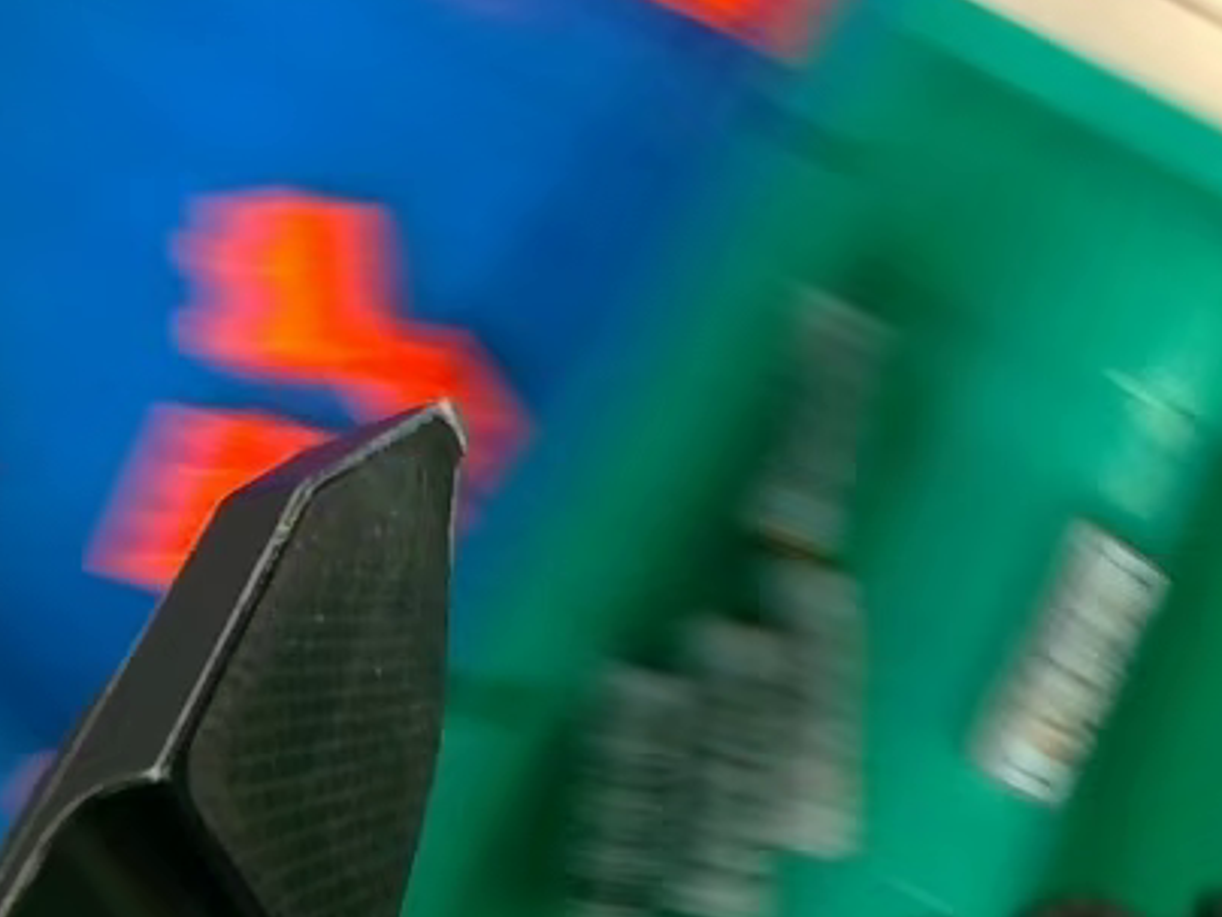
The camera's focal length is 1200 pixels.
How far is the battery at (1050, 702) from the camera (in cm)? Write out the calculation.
Real size ≈ 4.8 cm
Endpoints: (1011, 788), (1123, 547)
Size in pixels = √((1123 − 1011)² + (788 − 547)²) = 266 px
Distance from the camera = focal length × real size ÷ size in pixels = 1200 × 4.8 ÷ 266 = 21.7 cm
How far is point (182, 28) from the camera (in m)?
0.231
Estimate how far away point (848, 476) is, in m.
0.220
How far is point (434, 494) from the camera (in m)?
0.100
